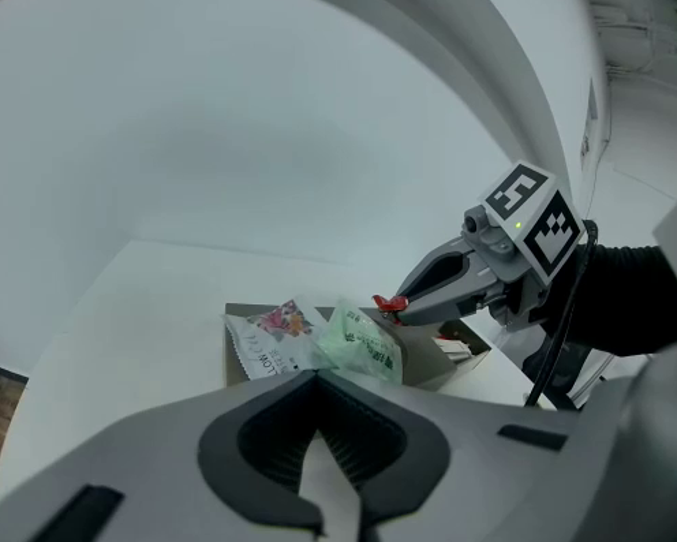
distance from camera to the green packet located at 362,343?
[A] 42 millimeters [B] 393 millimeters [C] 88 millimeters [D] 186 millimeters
[D] 186 millimeters
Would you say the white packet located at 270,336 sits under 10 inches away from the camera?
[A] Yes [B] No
[A] Yes
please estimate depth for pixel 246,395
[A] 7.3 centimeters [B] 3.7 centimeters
[A] 7.3 centimeters
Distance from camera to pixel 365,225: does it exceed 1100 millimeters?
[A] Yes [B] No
[B] No
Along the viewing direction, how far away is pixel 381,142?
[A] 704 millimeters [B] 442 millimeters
[B] 442 millimeters
